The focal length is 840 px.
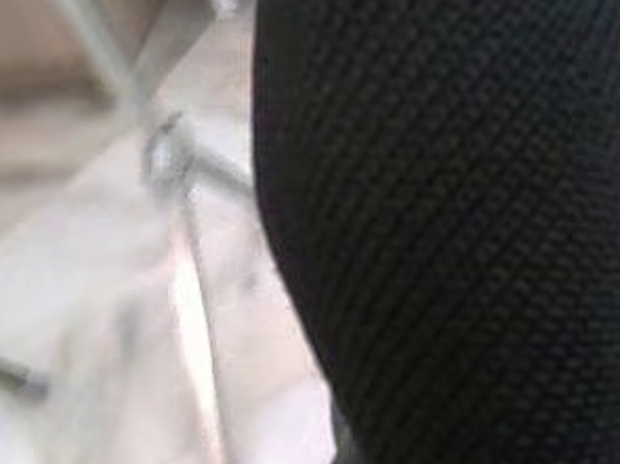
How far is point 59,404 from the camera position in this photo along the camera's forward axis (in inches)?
40.01

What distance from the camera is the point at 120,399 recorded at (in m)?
1.001

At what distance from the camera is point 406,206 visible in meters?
0.053

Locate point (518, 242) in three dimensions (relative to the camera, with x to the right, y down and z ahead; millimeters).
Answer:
(13, 1, 52)

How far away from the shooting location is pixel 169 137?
0.823 meters

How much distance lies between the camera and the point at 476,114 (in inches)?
2.07

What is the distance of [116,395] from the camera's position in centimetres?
100.5

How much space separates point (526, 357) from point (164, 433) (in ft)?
3.101

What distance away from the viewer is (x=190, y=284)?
833 mm

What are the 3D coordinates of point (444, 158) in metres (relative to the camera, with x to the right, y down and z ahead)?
(0.009, -0.005, 0.053)

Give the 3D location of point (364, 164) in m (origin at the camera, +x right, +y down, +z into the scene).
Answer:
(0.004, -0.004, 0.055)

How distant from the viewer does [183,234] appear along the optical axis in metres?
0.829

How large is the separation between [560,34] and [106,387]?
101.7cm

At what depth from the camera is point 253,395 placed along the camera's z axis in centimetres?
96.1

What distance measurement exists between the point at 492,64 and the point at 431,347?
0.018 m

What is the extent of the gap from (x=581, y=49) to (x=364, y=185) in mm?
16
